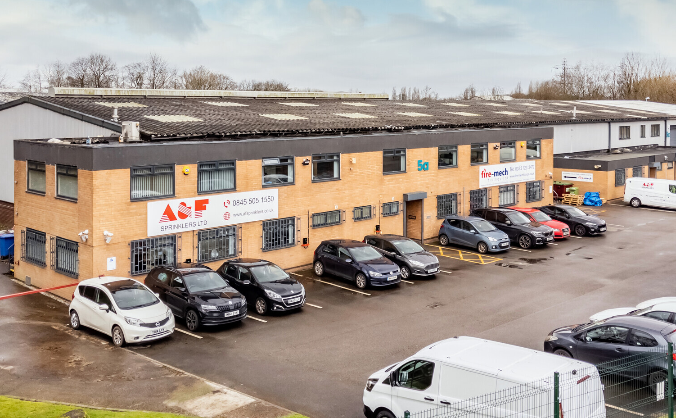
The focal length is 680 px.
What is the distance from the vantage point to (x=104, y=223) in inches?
841

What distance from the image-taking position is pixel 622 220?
3626 cm

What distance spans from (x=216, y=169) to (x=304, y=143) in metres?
4.09

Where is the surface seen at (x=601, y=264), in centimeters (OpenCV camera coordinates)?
(1027, 216, 2605)

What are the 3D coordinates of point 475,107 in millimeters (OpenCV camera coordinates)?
(9705, -7185, 47890)

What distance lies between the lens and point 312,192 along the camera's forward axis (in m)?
27.1

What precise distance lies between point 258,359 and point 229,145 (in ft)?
33.4

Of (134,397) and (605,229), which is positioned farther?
(605,229)

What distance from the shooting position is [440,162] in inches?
1278

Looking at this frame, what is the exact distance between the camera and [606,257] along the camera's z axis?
89.5 feet

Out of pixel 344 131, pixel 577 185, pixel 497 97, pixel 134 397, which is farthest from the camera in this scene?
pixel 497 97

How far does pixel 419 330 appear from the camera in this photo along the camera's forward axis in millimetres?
18324

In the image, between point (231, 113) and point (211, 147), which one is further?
point (231, 113)

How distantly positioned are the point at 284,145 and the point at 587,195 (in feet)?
75.7

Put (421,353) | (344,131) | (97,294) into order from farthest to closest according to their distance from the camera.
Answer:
(344,131)
(97,294)
(421,353)

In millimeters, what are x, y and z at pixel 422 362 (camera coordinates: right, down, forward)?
(1370, 2484, 10972)

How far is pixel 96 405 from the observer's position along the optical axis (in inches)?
528

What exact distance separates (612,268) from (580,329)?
11619mm

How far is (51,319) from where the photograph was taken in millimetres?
20159

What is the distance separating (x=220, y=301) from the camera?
61.8ft

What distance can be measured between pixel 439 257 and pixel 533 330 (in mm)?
10481

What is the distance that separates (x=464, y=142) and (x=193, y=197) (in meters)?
15.1

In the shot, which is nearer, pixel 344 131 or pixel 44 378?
pixel 44 378
